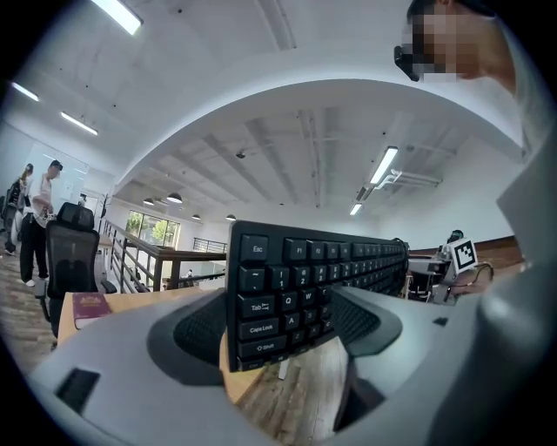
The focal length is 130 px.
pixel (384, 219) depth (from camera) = 4.46 meters.
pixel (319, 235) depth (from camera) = 0.11 meters.
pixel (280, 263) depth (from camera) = 0.09 meters.
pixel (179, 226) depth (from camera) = 6.60 meters.
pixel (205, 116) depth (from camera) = 0.87 meters.
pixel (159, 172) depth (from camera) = 3.88 meters.
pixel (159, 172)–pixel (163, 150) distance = 4.14 meters.
